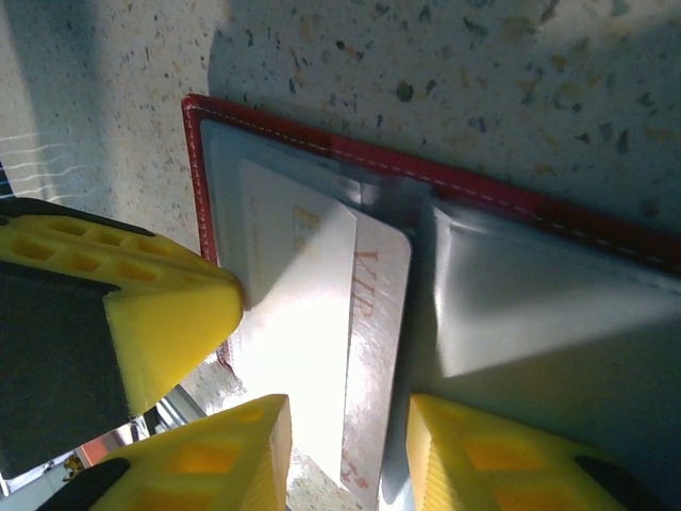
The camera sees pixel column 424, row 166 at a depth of 7.4 cm.
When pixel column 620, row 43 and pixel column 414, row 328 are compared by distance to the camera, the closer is pixel column 620, row 43.
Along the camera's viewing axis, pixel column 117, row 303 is 9.4 cm out.
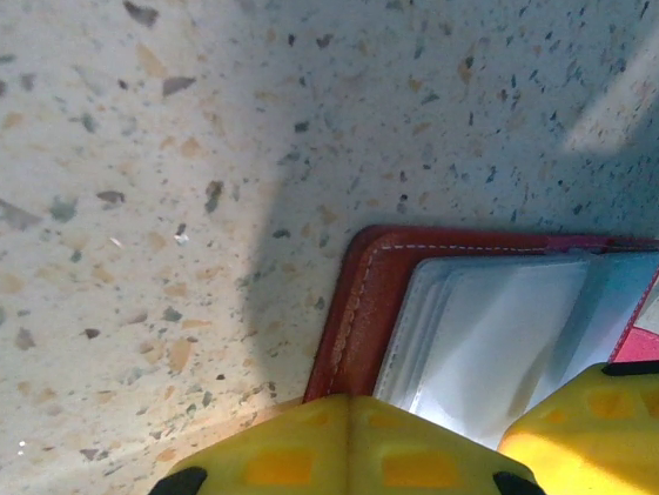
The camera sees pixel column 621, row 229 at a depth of 14.8 cm.
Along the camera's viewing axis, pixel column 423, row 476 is 7.0 cm out.
